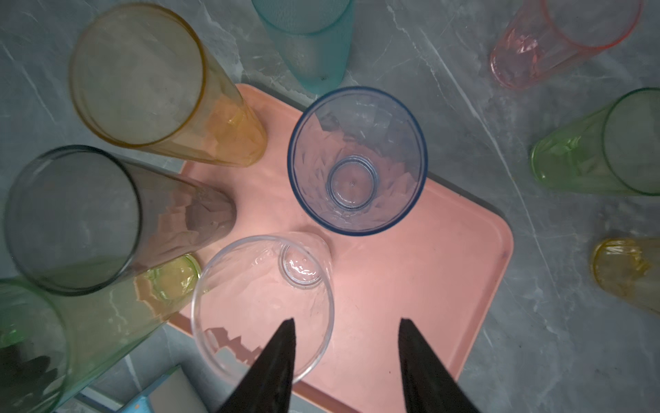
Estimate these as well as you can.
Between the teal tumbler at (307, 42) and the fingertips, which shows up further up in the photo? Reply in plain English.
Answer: In the photo, the teal tumbler at (307, 42) appears further up.
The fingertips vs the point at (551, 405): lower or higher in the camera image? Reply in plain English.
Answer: The fingertips are higher in the camera image.
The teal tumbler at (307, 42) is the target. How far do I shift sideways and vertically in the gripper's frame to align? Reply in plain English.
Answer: To center the teal tumbler at (307, 42) on the tool axis, the gripper moves 1.0 in left and 4.2 in up.
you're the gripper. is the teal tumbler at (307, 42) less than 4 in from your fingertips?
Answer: no
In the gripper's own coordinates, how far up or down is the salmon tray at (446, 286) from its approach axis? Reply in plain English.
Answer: The up/down offset of the salmon tray at (446, 286) from the tool axis, in the end effector's frame, is 4.7 in down.
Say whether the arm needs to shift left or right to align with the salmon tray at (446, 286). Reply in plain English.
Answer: For alignment with the salmon tray at (446, 286), the direction of travel is right.
